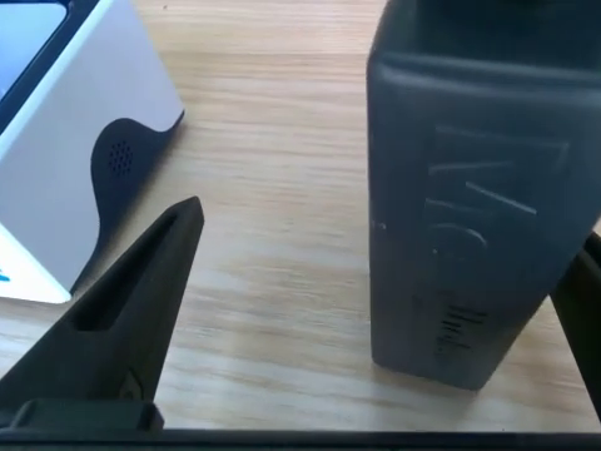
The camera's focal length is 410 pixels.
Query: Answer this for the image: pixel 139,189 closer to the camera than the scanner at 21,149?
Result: no
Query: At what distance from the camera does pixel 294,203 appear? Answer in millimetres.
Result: 168
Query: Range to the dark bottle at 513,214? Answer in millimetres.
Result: 58
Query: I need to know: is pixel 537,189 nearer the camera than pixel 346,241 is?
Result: yes
